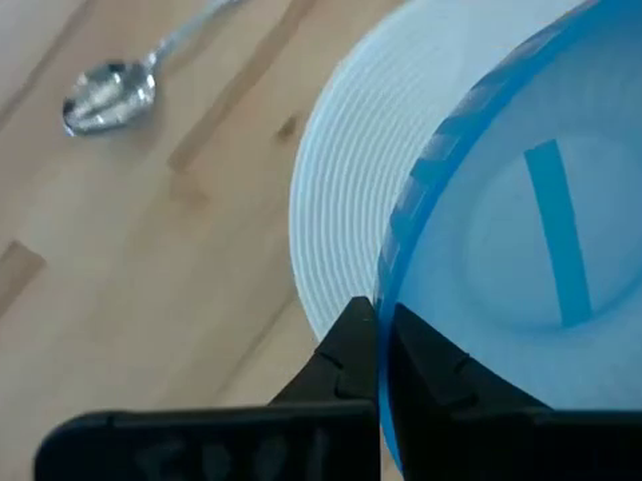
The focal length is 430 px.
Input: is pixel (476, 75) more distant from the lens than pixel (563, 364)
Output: yes
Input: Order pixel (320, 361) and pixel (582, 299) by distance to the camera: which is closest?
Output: pixel (320, 361)
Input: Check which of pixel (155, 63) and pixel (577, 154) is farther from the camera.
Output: pixel (155, 63)
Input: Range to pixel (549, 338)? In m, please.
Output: 0.149
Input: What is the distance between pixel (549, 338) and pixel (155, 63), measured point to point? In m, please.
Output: 0.272
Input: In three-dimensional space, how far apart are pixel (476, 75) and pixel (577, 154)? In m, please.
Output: 0.204
